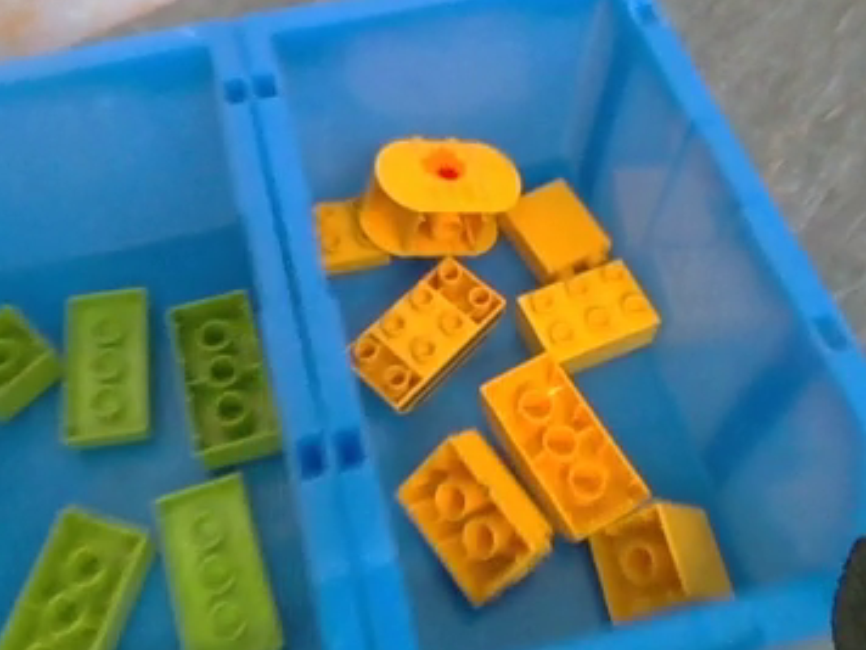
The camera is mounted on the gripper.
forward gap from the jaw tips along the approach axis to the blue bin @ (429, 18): 29 cm
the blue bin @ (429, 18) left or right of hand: Right
